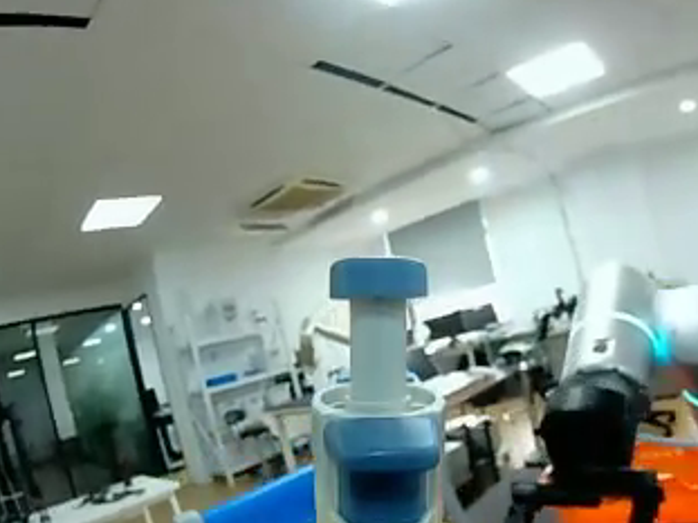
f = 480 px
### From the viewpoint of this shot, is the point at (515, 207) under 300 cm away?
no

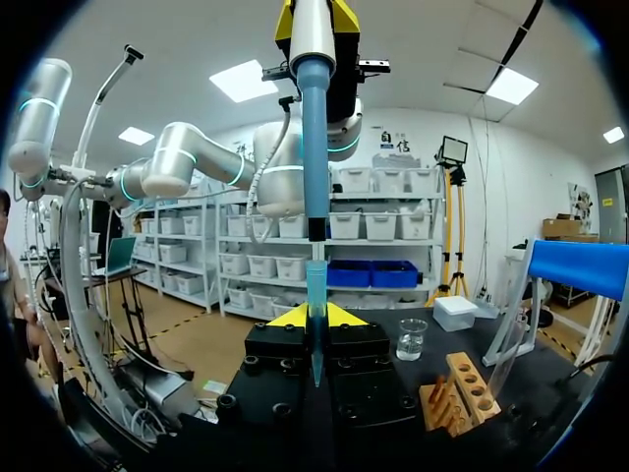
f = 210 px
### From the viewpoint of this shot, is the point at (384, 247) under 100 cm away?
no

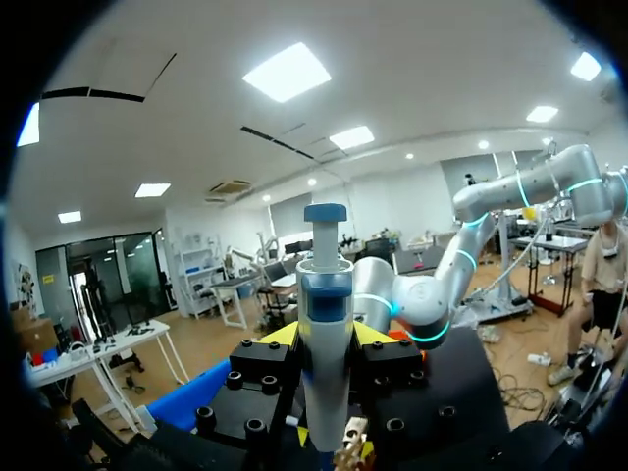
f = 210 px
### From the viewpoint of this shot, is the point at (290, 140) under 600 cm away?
yes

